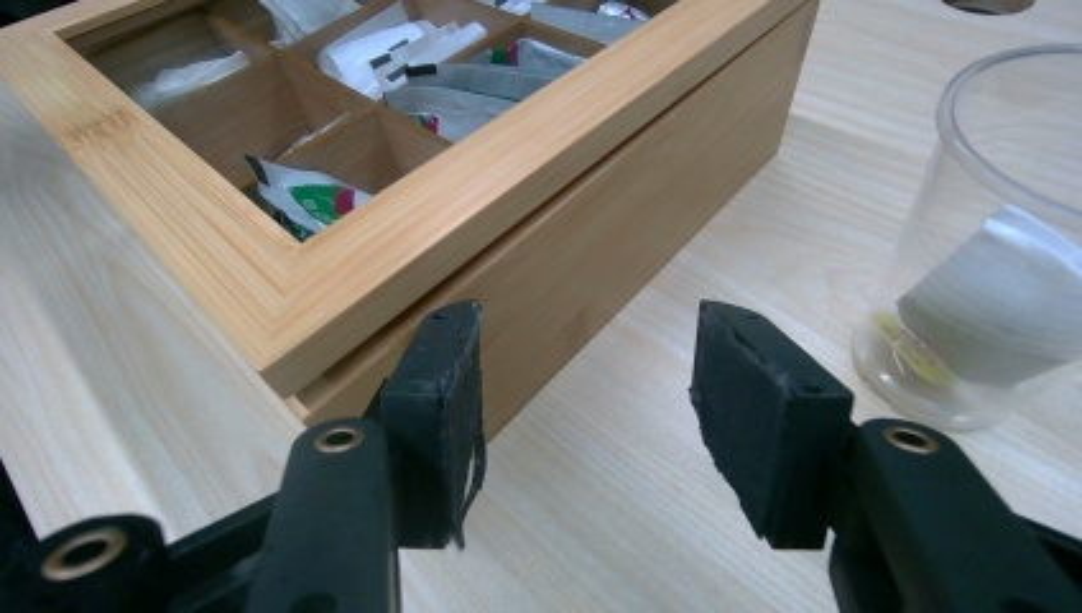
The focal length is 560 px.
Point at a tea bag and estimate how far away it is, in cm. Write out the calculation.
Position in the image: (993, 307)
Edge pixels: (958, 249), (1063, 364)
Span in the image = √((1063 − 958)² + (364 − 249)²) = 156 px
Physical span ≈ 3.8 cm
Depth = focal length × physical span ÷ span in the image = 560 × 3.8 ÷ 156 = 13.6 cm
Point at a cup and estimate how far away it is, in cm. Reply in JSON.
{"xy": [968, 343], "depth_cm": 14.2}
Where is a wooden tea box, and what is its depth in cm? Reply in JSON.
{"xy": [526, 218], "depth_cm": 14.4}
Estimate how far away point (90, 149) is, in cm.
15.3
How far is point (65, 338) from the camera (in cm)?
23.7
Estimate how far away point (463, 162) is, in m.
0.135
